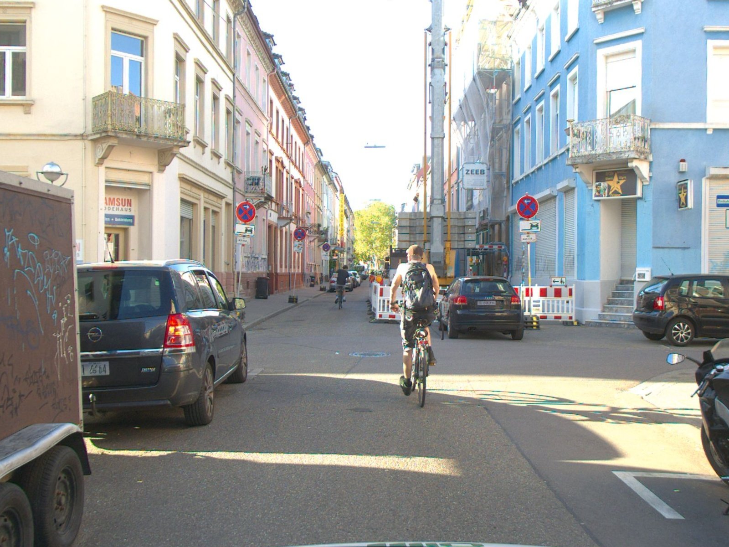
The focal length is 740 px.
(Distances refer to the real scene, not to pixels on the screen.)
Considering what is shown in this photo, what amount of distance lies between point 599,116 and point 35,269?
61.1 ft

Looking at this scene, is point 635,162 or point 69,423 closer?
point 69,423

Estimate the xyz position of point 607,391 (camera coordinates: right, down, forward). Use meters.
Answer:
(3.20, 1.48, 9.62)

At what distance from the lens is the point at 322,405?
332 inches

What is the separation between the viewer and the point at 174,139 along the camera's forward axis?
2052 centimetres

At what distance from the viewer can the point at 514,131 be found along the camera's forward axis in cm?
3169

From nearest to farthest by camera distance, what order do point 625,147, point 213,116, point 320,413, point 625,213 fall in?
point 320,413 → point 625,147 → point 625,213 → point 213,116

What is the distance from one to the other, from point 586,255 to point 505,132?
14256 millimetres

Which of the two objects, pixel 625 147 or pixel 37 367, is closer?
pixel 37 367

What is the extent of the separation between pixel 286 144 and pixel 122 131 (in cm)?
3018

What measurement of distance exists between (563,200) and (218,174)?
1256cm

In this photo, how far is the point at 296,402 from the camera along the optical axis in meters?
8.62

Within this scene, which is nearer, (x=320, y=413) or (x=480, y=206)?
(x=320, y=413)

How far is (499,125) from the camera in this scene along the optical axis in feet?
105

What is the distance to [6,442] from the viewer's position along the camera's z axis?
148 inches

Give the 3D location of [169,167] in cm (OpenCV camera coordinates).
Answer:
(-554, -287, 2111)

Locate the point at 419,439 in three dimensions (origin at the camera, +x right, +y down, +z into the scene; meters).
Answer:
(0.51, 1.47, 6.84)

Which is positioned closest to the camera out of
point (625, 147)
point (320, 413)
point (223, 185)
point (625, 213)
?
point (320, 413)

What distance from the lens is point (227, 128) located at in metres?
30.0

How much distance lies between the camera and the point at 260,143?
123ft

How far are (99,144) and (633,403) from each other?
1531 cm

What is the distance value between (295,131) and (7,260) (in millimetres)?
51450

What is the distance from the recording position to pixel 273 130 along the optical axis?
138 ft
